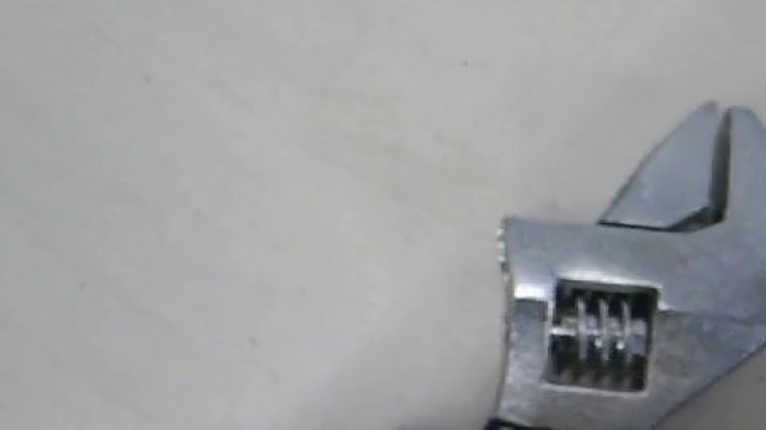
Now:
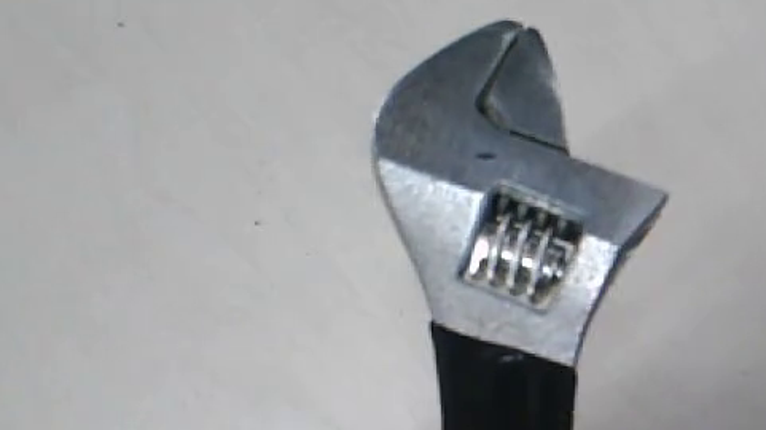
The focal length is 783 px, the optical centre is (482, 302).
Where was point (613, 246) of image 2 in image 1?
moved
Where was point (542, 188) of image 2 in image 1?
moved
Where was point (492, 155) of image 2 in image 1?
moved
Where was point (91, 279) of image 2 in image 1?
out of view
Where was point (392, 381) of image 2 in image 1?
[257, 420]
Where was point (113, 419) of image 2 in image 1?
out of view
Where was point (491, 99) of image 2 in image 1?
moved
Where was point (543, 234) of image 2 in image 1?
moved
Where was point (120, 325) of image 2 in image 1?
out of view
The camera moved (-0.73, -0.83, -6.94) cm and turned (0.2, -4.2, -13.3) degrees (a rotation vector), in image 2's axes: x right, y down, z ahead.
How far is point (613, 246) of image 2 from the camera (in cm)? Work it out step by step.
Same point in image 1: it moved, so can't triangulate
Estimated depth ≈ 10.0 cm
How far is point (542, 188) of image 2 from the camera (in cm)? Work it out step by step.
Same point in image 1: it moved, so can't triangulate
Estimated depth ≈ 10.0 cm
